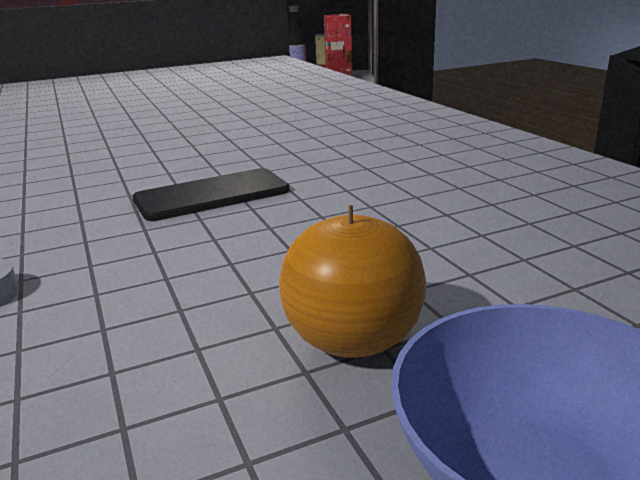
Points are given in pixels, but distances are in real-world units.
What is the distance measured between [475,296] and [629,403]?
0.445 feet

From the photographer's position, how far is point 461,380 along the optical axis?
290 mm

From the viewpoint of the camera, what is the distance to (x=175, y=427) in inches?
11.59

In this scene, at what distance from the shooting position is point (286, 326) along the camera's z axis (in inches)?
14.65

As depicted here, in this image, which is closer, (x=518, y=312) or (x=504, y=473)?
(x=504, y=473)

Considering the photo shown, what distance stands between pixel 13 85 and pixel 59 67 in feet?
0.339

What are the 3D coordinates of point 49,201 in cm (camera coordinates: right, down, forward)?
(-27.2, -3.9, 59.3)

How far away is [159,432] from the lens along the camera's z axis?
292mm

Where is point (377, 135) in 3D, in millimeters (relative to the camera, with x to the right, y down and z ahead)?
(75, -136, 768)

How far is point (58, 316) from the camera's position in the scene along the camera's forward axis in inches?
15.50

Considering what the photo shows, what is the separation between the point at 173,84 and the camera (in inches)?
45.77

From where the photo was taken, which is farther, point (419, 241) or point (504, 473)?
point (419, 241)

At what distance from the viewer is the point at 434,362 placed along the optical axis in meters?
0.283

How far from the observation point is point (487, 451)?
267 mm

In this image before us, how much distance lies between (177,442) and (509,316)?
0.175 m

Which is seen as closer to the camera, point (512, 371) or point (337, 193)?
point (512, 371)

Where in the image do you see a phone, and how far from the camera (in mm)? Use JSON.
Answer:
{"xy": [208, 194], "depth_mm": 570}

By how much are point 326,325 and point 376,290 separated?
0.105ft
